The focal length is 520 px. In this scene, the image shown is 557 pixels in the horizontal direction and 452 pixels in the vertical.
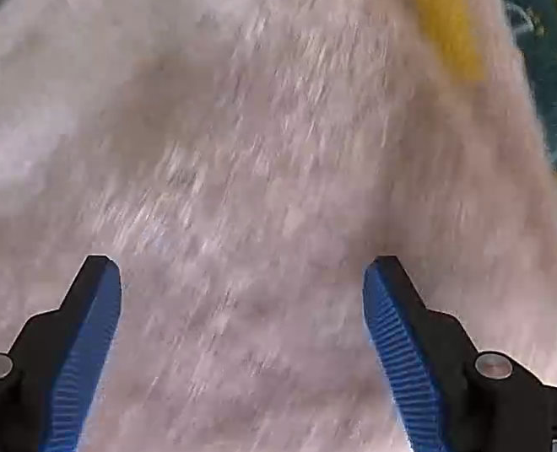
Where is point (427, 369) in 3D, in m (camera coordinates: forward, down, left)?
(0.087, 0.026, -0.026)

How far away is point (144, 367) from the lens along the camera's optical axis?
14.8cm

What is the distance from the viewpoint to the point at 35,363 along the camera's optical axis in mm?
82

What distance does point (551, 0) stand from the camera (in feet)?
0.63

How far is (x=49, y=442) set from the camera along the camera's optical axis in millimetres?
70

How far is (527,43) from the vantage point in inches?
7.61

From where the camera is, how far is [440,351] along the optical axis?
0.300 feet

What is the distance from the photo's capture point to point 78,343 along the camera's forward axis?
9.1 centimetres

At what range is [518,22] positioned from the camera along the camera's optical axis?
0.638 feet

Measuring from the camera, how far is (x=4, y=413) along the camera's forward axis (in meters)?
0.07
